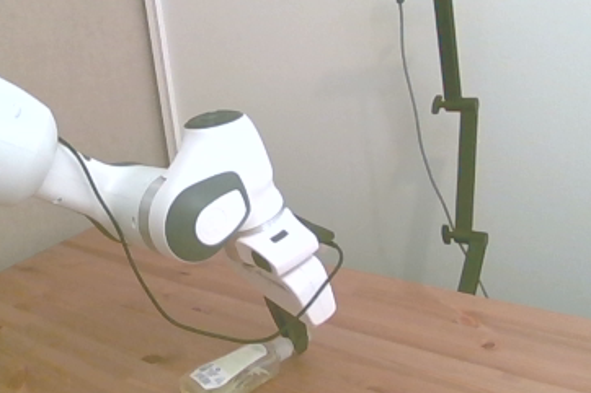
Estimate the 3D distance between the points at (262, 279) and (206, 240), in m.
0.167
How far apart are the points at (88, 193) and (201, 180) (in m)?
0.131
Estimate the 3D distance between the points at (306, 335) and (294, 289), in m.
0.155
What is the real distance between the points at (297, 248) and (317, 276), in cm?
3.9
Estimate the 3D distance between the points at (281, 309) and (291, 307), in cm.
5.5
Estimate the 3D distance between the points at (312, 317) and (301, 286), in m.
0.040
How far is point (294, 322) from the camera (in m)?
0.806
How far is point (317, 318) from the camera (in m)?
0.716
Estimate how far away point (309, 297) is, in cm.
70.8
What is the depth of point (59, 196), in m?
0.677
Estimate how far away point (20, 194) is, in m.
0.539
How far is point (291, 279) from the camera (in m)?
0.705
